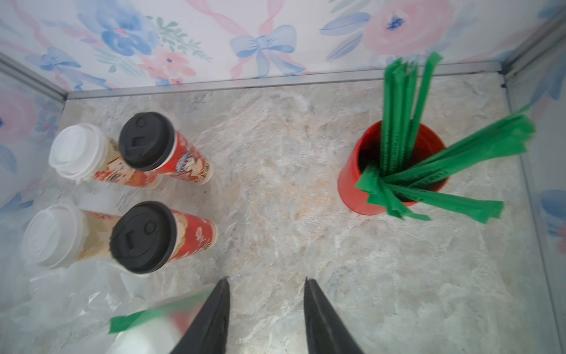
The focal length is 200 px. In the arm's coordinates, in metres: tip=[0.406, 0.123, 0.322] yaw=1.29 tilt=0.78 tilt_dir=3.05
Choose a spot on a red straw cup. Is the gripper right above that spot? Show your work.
Red straw cup: at (429, 144)
Where the gripper would land: (300, 254)
Error right in the image ~ 0.176 m
Error up in the image ~ 0.134 m
Image right, in the arm's axes = (cos(yaw), sin(yaw)) = (cos(1.29), sin(1.29)) = (0.277, 0.961)
Image up, in the arm's axes = (-sin(yaw), cos(yaw)) = (-0.961, 0.277)
Move = error right * image right + error up * image up = 0.176 * (0.277, 0.961) + 0.134 * (-0.961, 0.277) = (-0.080, 0.206) m
Target = tip + move = (0.406, 0.123) + (-0.080, 0.206) = (0.326, 0.329) m
Distance to move = sqrt((-0.080)**2 + 0.206**2) = 0.221 m
Lined up (within 0.02 m)? 0.221 >= 0.02, so no
